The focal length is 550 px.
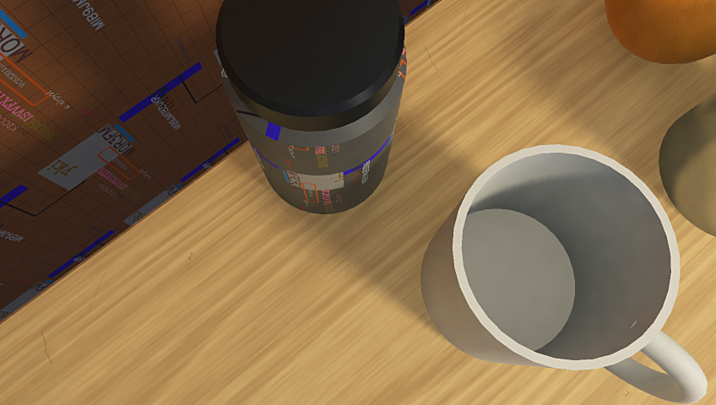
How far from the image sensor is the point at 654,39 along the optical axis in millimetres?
258

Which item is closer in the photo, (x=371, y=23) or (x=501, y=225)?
(x=371, y=23)

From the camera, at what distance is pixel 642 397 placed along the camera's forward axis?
0.250m

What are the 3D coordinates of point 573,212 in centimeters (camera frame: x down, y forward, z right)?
(0.4, 23.4, 9.2)

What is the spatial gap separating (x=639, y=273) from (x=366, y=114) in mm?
118

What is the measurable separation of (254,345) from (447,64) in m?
0.173

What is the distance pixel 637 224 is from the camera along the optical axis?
19.9 centimetres

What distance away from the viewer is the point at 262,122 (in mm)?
175

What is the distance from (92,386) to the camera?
0.247 m

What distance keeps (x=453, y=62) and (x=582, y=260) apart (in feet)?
0.397

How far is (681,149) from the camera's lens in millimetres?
260

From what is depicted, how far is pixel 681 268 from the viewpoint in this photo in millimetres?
266

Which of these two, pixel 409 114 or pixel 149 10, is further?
pixel 149 10

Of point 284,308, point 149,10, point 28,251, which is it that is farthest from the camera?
point 28,251

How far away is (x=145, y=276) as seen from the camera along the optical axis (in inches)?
10.24

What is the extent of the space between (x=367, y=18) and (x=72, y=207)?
1.498 ft

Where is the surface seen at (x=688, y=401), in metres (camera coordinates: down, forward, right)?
(0.071, 0.195, 0.118)

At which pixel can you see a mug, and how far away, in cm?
(561, 271), 26.0 cm
